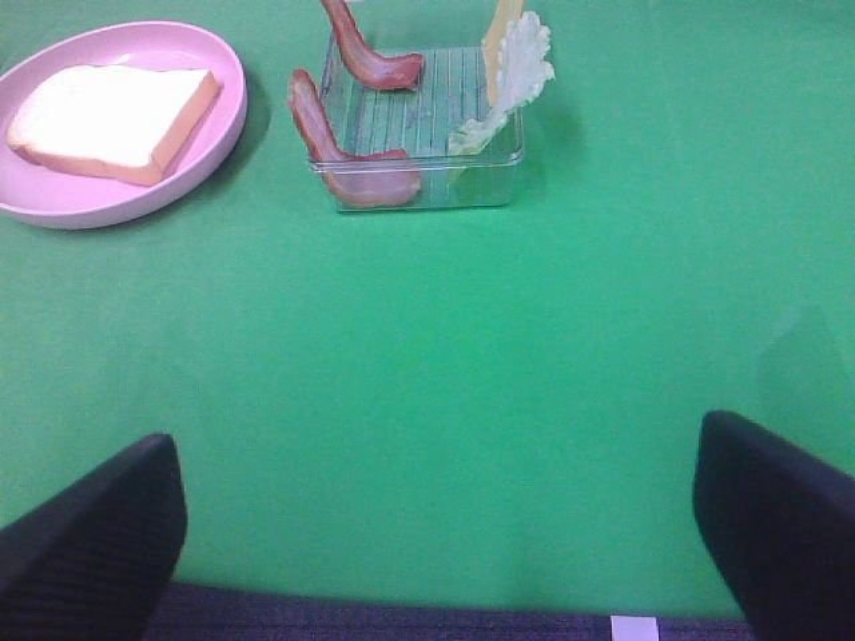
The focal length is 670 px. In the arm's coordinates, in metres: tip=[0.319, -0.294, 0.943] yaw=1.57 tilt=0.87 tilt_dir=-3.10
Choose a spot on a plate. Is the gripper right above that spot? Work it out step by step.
Plate: pixel (40, 196)
Where the gripper would land: (438, 590)
Offset right in the picture ≈ -0.272 m
Offset up in the picture ≈ 0.255 m
Picture right, in the arm's axes = (cos(yaw), sin(yaw)) = (cos(1.57), sin(1.57)) = (0.001, 1.000)
Picture up, in the arm's axes = (-sin(yaw), cos(yaw)) = (-1.000, 0.001)
Move = offset right × picture right + offset up × picture up = -0.272 × (0.001, 1.000) + 0.255 × (-1.000, 0.001) = (-0.255, -0.272) m
Goal = tip + move = (0.319, -0.294) + (-0.255, -0.272) = (0.064, -0.566) m
Length of the move = √((-0.255)² + (-0.272)²) = 0.373 m
Lined up (within 0.02 m)? 0.373 ≥ 0.02, so no
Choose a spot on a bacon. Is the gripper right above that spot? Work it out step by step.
Bacon: pixel (378, 72)
Where the gripper would land: (438, 590)
Offset right in the picture ≈ -0.041 m
Offset up in the picture ≈ 0.364 m
Picture right, in the arm's axes = (cos(yaw), sin(yaw)) = (cos(1.57), sin(1.57)) = (0.001, 1.000)
Picture up, in the arm's axes = (-sin(yaw), cos(yaw)) = (-1.000, 0.001)
Move = offset right × picture right + offset up × picture up = -0.041 × (0.001, 1.000) + 0.364 × (-1.000, 0.001) = (-0.364, -0.041) m
Goal = tip + move = (0.319, -0.294) + (-0.364, -0.041) = (-0.045, -0.335) m
Length of the move = √((-0.364)² + (-0.041)²) = 0.366 m
Lined up (within 0.02 m)? 0.366 ≥ 0.02, so no
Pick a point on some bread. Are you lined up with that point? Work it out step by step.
Bread: pixel (114, 120)
Where the gripper would land: (438, 590)
Offset right in the picture ≈ -0.226 m
Offset up in the picture ≈ 0.309 m
Picture right, in the arm's axes = (cos(yaw), sin(yaw)) = (cos(1.57), sin(1.57)) = (0.001, 1.000)
Picture up, in the arm's axes = (-sin(yaw), cos(yaw)) = (-1.000, 0.001)
Move = offset right × picture right + offset up × picture up = -0.226 × (0.001, 1.000) + 0.309 × (-1.000, 0.001) = (-0.309, -0.226) m
Goal = tip + move = (0.319, -0.294) + (-0.309, -0.226) = (0.010, -0.520) m
Length of the move = √((-0.309)² + (-0.226)²) = 0.383 m
Lined up (within 0.02 m)? 0.383 ≥ 0.02, so no
